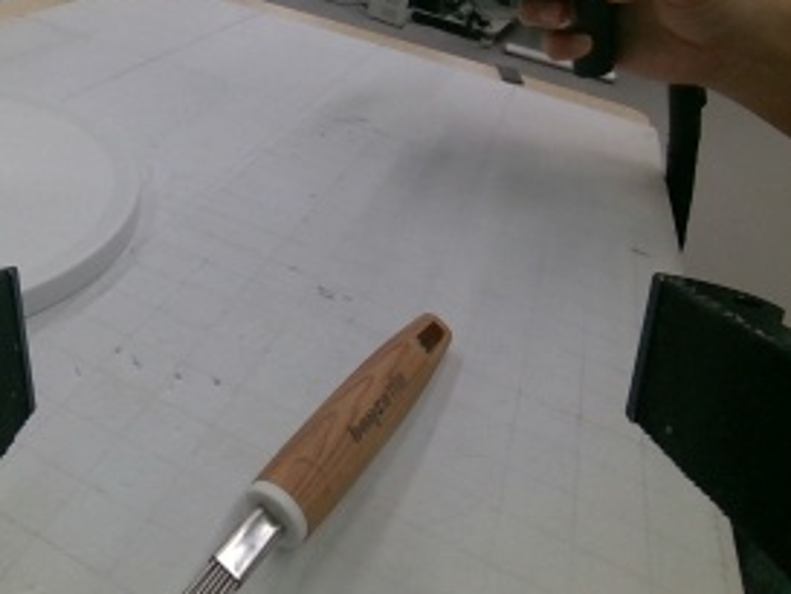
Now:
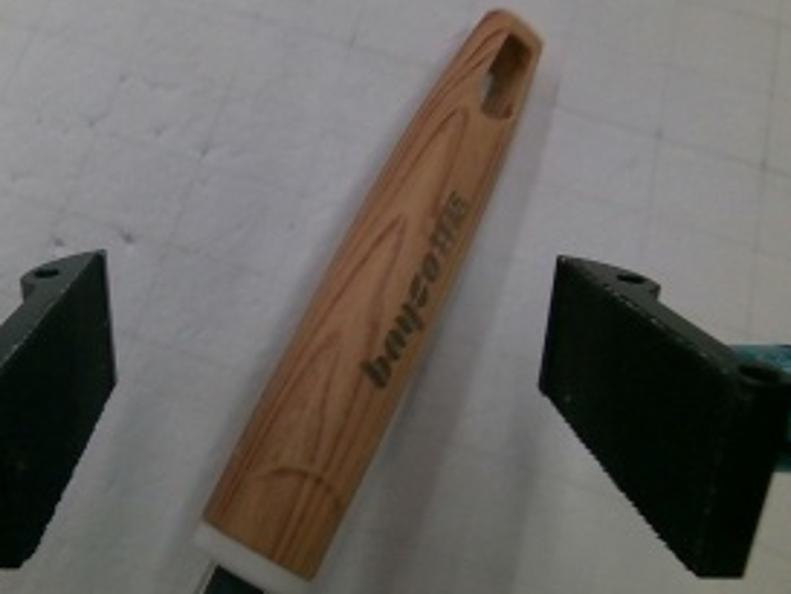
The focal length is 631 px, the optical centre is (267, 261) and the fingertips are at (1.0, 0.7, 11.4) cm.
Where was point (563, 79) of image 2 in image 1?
[464, 358]
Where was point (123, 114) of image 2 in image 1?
[224, 327]
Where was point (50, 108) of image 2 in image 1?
[184, 317]
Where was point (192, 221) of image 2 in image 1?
[253, 381]
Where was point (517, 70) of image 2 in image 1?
[437, 341]
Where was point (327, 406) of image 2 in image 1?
[328, 438]
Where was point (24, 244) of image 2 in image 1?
[158, 373]
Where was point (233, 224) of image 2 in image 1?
[276, 386]
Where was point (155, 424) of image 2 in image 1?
[218, 472]
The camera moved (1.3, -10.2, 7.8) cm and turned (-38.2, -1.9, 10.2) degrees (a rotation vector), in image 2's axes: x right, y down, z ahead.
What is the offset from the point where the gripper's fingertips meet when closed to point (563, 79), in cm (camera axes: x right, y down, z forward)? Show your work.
In image 1: (464, 358)
Lens distortion: small
Corrected for the turn = (464, 358) rotated by (38.2, 1.9, -10.2) degrees = (495, -144)
Disparity in y = -144 - 79 = -223 px
Pixels from centre = -144 - 261 = -405 px
Depth = (focal length · move down - pixels from centre · move ahead) / disparity = (631 · (-10.2) - (-405) · 7.8) / (-223) = (-6436.2 - (-3159)) / (-223) = -3277.2 / (-223) = 14.7 cm
Right of the camera = (x - centre x) · depth / focal length = (563 - 267) · 14.7 / 631 = 6.9 cm
Down from the camera = (y - centre y) · depth / focal length = (79 - 261) · 14.7 / 631 = -4.2 cm
Offset = (right, down, depth) - fingertips = (6.9, -4.2, 14.7) - (1.0, 0.7, 11.4) = (5.9, -4.9, 3.3) cm
If I closed now, would that point be between the fingertips? no
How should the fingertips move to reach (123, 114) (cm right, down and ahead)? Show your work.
In image 1: (224, 327)
Lens distortion: small
Corrected for the turn = (224, 327) rotated by (38.2, 1.9, -10.2) degrees = (212, -127)
Disparity in y = -127 - 114 = -241 px
Pixels from centre = -127 - 261 = -388 px
Depth = (focal length · move down - pixels from centre · move ahead) / disparity = (631 · (-10.2) - (-388) · 7.8) / (-241) = (-6436.2 - (-3026.4)) / (-241) = -3409.8 / (-241) = 14.1 cm
Right of the camera = (x - centre x) · depth / focal length = (123 - 267) · 14.1 / 631 = -3.2 cm
Down from the camera = (y - centre y) · depth / focal length = (114 - 261) · 14.1 / 631 = -3.3 cm
Offset = (right, down, depth) - fingertips = (-3.2, -3.3, 14.1) - (1.0, 0.7, 11.4) = (-4.2, -4.0, 2.7) cm
If I closed now, would that point be between the fingertips? no
